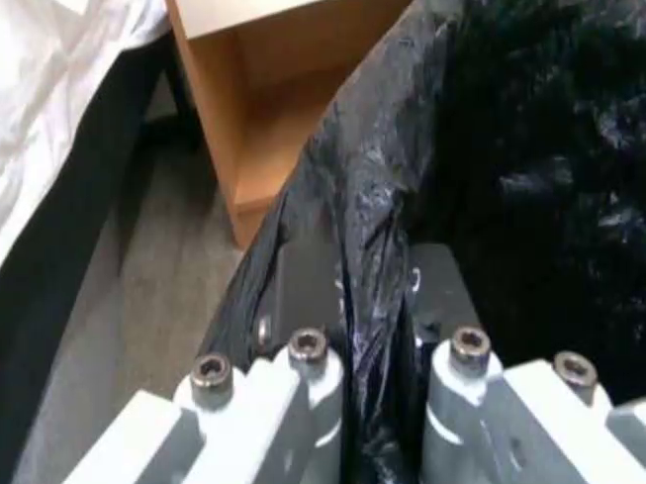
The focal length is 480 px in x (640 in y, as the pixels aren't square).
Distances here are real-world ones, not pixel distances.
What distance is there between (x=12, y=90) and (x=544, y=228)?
0.341 meters

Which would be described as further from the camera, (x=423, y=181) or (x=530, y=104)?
(x=530, y=104)

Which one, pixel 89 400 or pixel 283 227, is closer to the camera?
pixel 283 227

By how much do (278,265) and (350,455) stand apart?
3.6cm

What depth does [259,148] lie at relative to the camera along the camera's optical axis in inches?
33.20

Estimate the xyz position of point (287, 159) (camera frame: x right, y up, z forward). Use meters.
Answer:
(-0.060, 0.102, 0.805)

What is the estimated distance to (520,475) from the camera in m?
0.080

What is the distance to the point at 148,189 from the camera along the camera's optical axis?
935 mm

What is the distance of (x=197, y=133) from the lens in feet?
3.323

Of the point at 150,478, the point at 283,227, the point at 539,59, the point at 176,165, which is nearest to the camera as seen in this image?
the point at 150,478

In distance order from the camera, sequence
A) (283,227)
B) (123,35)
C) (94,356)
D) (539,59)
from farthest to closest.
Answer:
(94,356) > (123,35) > (539,59) > (283,227)

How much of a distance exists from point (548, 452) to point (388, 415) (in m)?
0.038

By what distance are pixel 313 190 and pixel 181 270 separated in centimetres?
69.3

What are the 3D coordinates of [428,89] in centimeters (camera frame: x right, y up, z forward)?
(3.0, 3.2, 13.7)

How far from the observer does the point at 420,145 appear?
0.133 m

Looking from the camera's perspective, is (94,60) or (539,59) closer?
(539,59)

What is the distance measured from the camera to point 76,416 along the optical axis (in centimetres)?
50.8

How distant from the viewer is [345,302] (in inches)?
4.11

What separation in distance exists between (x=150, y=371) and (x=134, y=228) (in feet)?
0.891

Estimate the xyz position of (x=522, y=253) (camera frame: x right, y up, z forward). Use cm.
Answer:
(7.8, -0.3, 19.0)

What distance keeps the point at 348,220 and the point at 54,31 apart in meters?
0.359

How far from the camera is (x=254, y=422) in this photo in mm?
77

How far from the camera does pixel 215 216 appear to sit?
848mm
